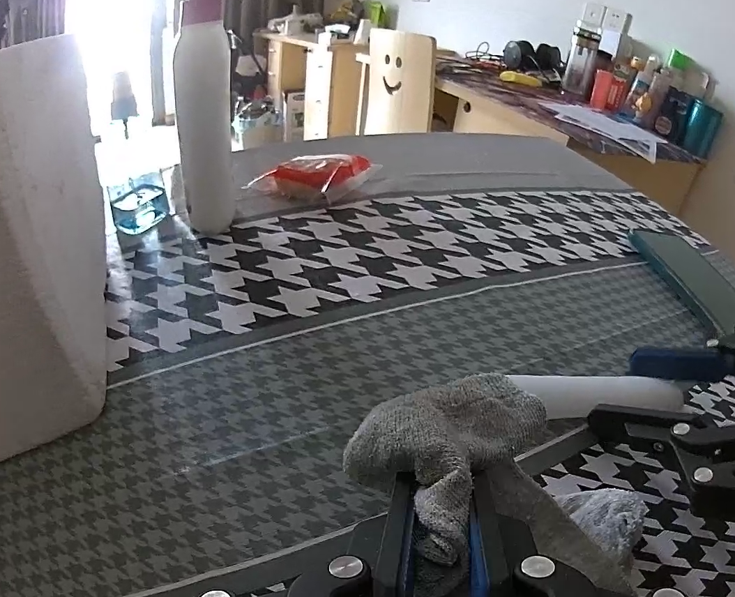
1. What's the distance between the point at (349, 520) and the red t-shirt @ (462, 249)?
The camera can't see the red t-shirt from here.
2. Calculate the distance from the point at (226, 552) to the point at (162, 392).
The point at (162, 392) lies at a distance from the point at (226, 552) of about 82 millimeters.
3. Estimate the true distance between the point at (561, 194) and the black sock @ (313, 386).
I can't find the black sock in this picture.
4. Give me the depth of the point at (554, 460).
The point at (554, 460) sits 154 millimeters from the camera.
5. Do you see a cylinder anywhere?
yes
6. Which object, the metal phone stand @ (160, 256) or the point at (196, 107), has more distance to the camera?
I don't see any metal phone stand in this image.
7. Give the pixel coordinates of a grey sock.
(457, 425)
